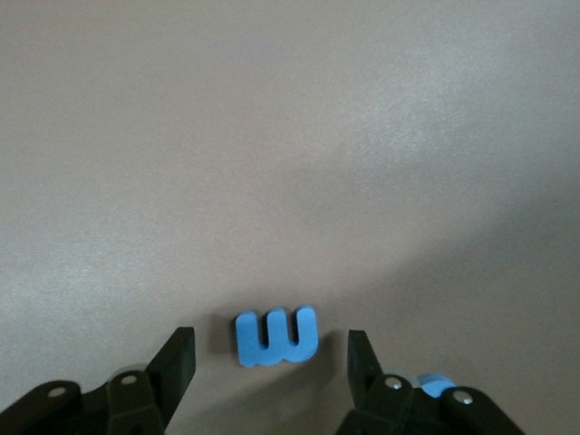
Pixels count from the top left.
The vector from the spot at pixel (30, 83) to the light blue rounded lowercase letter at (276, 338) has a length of 166 millimetres.
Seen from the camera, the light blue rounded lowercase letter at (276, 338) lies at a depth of 160 millimetres.
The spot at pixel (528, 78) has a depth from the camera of 173 millimetres.
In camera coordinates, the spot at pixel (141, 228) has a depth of 165 millimetres.
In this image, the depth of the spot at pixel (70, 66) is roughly 166 millimetres.
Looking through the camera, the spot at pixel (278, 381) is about 166 millimetres away.
